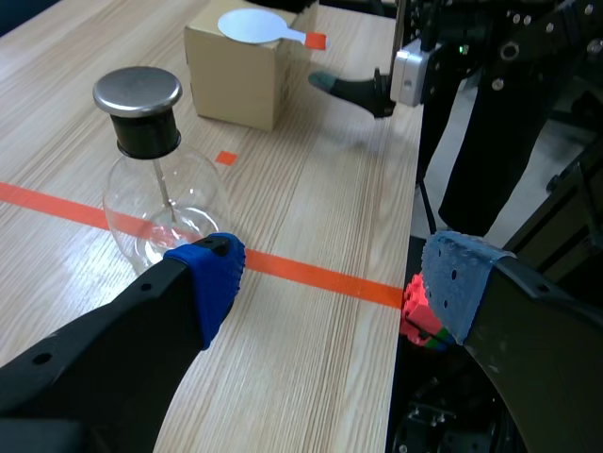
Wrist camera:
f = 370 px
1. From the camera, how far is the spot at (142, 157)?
Approximately 9.2 inches.
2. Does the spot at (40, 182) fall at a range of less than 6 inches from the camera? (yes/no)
No
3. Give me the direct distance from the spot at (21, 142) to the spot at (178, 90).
About 11.5 inches apart.
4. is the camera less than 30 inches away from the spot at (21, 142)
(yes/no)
Yes
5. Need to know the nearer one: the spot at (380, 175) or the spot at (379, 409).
I'd say the spot at (379, 409).
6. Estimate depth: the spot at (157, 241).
Roughly 10.7 inches.
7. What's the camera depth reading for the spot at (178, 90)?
Its depth is about 8.5 inches.
